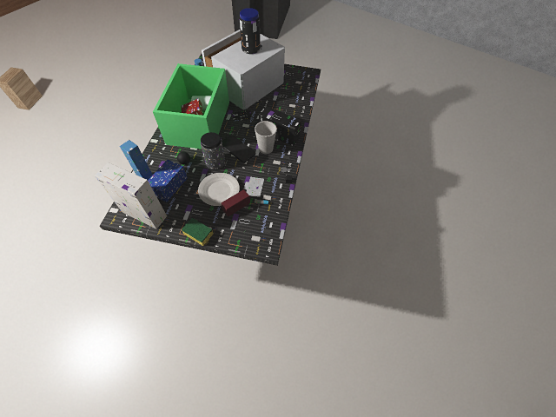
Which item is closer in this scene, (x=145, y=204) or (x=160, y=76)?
(x=145, y=204)

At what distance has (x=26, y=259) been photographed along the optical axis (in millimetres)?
1659

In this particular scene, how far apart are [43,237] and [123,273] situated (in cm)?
53.8

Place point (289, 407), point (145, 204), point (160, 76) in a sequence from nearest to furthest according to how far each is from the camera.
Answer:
point (145, 204) < point (289, 407) < point (160, 76)

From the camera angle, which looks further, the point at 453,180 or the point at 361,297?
the point at 453,180

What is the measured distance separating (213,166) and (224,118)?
0.966ft

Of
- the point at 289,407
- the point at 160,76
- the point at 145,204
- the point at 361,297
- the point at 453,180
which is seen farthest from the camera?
the point at 160,76

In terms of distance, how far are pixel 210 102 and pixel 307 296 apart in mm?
1026

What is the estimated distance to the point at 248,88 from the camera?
4.369 feet

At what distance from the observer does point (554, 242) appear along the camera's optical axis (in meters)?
1.783

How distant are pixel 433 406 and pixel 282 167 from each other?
1.217m

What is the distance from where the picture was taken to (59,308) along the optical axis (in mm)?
1527

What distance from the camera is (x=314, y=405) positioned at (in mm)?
1337

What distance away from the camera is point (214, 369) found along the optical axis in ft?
4.597

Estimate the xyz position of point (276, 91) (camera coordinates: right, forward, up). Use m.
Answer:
(-0.006, 1.476, 0.555)

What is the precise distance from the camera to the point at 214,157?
1.152 m

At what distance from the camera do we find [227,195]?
1.147 m

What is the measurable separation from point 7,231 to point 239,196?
1.538m

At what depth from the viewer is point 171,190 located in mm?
1128

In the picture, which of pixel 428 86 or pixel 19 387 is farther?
pixel 428 86

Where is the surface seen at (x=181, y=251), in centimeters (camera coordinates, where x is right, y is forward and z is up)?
(-53.1, 170.3, -23.6)

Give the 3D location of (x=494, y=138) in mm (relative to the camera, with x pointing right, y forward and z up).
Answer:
(1547, 2218, 499)

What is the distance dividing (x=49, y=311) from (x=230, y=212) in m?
1.149
